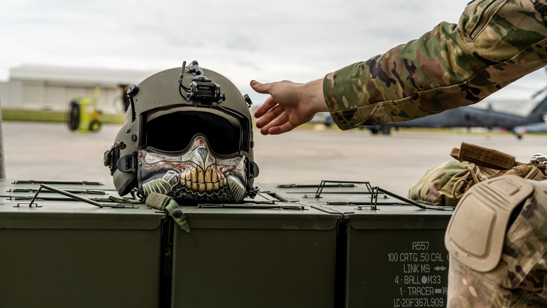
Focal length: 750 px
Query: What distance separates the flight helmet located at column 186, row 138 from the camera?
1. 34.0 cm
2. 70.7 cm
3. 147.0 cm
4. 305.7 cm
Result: 3. 147.0 cm
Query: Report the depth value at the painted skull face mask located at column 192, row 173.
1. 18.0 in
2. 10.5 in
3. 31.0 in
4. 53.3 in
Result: 4. 53.3 in
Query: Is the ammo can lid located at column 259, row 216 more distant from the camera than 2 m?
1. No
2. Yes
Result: 1. No
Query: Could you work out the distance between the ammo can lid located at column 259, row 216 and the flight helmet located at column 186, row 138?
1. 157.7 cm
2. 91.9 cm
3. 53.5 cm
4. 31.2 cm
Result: 4. 31.2 cm
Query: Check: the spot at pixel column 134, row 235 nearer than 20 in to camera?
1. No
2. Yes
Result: 1. No
